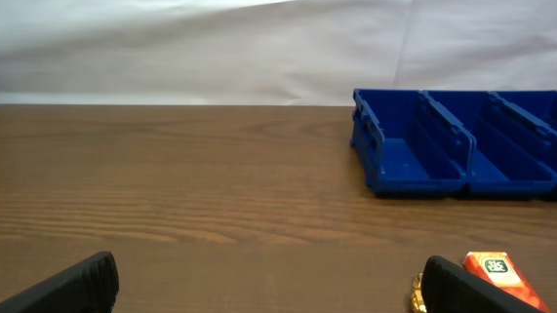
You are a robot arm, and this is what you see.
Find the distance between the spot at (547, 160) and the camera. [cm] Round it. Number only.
37
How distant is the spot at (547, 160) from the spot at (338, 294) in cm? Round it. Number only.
29
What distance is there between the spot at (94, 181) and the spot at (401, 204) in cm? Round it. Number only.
39
